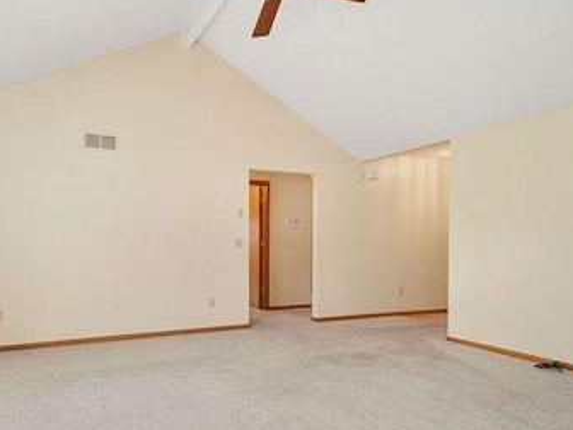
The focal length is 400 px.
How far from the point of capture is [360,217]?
606cm

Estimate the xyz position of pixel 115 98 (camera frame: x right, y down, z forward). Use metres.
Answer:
(-1.89, -1.24, 4.25)

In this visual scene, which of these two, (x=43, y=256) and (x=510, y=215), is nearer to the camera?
(x=43, y=256)

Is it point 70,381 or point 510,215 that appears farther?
point 510,215

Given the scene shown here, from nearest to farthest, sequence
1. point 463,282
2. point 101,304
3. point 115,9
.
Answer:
point 115,9 < point 101,304 < point 463,282

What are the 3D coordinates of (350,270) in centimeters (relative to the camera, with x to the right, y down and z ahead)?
(83, 83, 594)

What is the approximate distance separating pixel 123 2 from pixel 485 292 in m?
4.40

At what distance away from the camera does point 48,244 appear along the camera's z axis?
3716 millimetres

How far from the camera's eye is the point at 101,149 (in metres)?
4.11

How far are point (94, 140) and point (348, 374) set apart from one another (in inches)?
133

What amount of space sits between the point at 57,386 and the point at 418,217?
17.9 ft

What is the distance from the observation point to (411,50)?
394 cm

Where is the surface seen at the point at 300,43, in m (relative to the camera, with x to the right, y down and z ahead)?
(0.07, -1.67, 4.34)

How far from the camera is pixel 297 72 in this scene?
15.8 ft

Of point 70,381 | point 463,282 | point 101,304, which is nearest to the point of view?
point 70,381

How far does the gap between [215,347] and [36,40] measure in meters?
3.17

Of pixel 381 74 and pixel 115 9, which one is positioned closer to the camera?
pixel 115 9

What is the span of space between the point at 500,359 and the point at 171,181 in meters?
3.75

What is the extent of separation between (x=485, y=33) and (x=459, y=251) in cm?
226

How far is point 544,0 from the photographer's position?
3.13 meters

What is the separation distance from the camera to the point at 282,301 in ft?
22.1

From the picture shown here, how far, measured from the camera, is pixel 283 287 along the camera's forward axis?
22.3 feet

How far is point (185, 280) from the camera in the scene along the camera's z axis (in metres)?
4.53
